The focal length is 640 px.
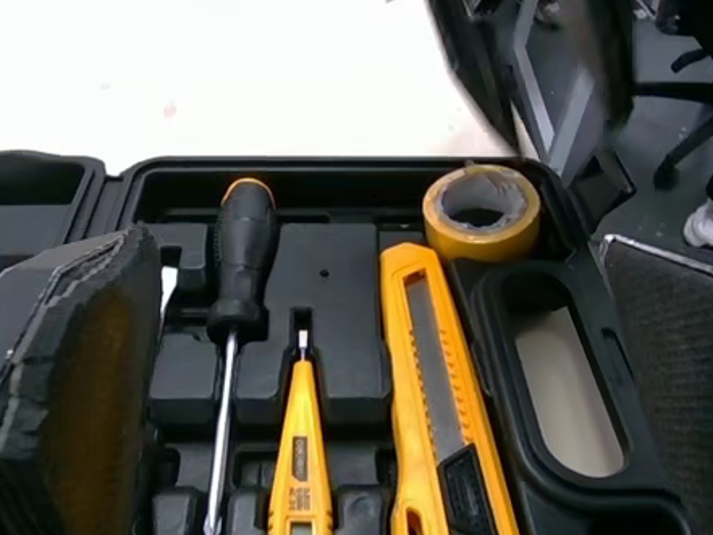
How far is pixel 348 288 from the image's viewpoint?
0.240 meters

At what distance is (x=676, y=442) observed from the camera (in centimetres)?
8.1

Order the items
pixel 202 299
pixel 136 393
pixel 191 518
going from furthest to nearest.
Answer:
pixel 202 299 > pixel 191 518 > pixel 136 393

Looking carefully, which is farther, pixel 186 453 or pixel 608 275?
pixel 186 453

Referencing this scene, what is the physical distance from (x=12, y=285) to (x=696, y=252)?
0.270ft

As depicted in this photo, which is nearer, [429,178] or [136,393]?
[136,393]

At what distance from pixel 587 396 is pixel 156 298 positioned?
167 millimetres

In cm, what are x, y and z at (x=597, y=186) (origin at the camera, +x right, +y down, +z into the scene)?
(9.3, -3.1, 24.9)

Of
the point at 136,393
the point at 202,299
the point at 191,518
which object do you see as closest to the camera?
the point at 136,393

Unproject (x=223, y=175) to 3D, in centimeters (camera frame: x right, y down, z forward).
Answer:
(-5.6, -3.9, 26.8)

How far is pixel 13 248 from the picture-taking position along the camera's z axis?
0.777 feet

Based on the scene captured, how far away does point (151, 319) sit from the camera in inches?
3.59

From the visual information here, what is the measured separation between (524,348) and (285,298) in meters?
0.089

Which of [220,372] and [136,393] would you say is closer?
[136,393]

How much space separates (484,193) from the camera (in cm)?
26.1

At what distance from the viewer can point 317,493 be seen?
180 mm

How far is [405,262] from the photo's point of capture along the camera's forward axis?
0.806 ft

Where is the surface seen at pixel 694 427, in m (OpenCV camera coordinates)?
(0.041, 0.020, 0.077)

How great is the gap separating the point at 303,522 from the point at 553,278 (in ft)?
0.421

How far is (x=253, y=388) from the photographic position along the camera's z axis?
0.204 meters

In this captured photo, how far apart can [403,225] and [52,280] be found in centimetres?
21.5

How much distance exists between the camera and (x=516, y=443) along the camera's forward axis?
190 mm

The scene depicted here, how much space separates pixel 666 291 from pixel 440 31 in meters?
0.208
